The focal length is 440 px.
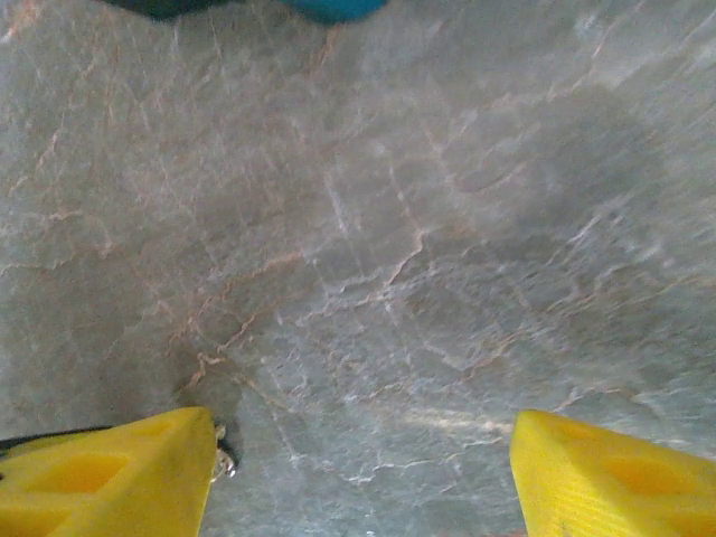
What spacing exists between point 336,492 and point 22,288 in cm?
19.4

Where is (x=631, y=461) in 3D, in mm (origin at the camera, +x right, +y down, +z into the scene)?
(44, 32, 70)

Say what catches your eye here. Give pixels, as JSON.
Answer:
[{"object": "blue swirl-painted box", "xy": [337, 8]}]

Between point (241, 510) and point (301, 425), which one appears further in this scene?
point (241, 510)

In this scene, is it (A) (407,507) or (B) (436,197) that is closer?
(B) (436,197)

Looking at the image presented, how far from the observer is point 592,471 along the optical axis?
6.6 cm

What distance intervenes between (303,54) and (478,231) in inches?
2.91

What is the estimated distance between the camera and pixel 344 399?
150 mm

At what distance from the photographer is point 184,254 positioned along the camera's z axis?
17.0 centimetres

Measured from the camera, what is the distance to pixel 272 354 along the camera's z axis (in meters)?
0.160

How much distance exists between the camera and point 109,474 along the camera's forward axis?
7.0 cm

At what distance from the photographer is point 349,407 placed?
149 mm

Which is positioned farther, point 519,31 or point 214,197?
point 214,197

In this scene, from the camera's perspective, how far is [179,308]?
176 millimetres

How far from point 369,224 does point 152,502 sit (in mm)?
88

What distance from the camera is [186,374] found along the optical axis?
0.183m

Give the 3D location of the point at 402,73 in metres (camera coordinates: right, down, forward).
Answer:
(0.011, -0.052, 0.119)

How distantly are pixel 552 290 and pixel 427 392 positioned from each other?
49 millimetres
